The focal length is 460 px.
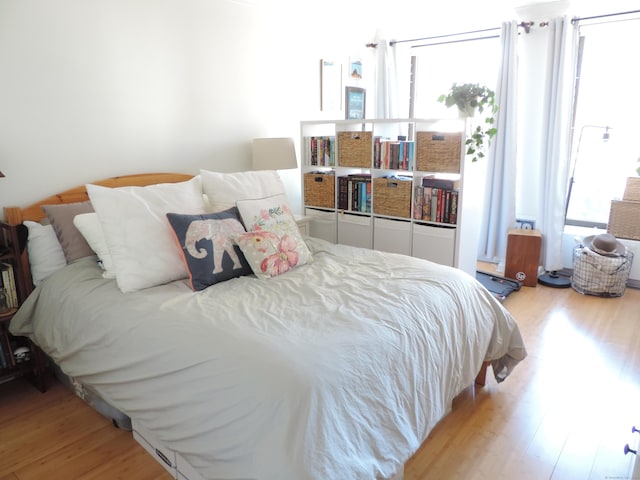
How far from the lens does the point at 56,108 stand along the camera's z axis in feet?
8.03

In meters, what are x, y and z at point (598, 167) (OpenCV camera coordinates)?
(2.44, -0.64, 4.00)

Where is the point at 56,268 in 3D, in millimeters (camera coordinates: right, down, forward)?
(-1297, 140, 2246)

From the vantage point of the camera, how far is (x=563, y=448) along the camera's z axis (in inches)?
74.2

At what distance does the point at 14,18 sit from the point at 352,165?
7.16ft

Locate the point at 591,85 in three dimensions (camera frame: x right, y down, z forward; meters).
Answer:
(2.30, -1.31, 3.87)

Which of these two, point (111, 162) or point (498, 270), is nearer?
point (111, 162)

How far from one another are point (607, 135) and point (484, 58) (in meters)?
1.30

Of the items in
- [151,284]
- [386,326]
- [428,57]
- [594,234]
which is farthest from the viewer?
[428,57]

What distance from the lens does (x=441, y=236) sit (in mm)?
3139

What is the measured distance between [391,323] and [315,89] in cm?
292

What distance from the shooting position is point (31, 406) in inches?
86.4

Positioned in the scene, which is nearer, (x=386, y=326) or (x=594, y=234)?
(x=386, y=326)

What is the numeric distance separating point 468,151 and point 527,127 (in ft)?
4.68

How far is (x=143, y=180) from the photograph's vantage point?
9.12ft

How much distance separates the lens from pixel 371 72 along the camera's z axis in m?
4.69

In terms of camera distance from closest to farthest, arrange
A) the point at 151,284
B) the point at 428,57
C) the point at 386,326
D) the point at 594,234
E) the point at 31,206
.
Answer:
the point at 386,326 → the point at 151,284 → the point at 31,206 → the point at 594,234 → the point at 428,57

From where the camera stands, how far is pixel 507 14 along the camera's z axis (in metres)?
3.93

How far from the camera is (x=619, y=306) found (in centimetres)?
340

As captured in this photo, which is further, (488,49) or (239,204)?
(488,49)

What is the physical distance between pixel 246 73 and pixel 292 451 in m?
2.90

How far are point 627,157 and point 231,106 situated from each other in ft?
10.8

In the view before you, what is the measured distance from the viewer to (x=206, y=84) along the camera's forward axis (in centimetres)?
316
